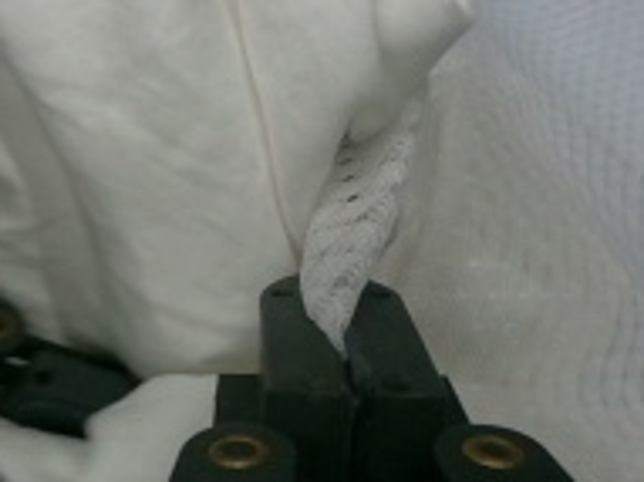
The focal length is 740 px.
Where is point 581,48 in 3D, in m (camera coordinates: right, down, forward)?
(0.095, -0.071, 0.285)

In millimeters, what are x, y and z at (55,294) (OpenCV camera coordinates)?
(-60, 12, 159)

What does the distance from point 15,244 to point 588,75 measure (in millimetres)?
213

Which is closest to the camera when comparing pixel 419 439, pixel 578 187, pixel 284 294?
pixel 419 439

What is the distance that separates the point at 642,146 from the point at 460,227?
0.230ft

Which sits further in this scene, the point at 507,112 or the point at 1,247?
the point at 507,112

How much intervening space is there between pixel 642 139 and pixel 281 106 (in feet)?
0.598

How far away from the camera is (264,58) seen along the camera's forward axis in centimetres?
12.8

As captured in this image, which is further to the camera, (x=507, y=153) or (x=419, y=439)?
(x=507, y=153)

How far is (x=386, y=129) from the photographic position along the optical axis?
0.472 ft

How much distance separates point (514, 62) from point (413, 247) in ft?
0.282

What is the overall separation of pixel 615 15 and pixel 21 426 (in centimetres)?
25.7

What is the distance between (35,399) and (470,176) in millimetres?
174

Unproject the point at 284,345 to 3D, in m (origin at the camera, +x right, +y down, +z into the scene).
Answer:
(-0.005, 0.013, 0.090)

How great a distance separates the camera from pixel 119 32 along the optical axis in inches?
4.81

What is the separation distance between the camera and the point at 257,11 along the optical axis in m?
0.128

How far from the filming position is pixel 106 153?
0.402 ft

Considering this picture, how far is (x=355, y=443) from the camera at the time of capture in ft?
0.263

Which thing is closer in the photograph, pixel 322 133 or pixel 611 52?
pixel 322 133

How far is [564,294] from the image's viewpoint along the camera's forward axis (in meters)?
0.242

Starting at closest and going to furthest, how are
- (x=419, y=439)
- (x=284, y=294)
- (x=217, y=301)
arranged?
(x=419, y=439) < (x=284, y=294) < (x=217, y=301)

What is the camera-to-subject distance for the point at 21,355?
147 millimetres

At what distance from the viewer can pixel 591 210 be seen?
25.4 centimetres
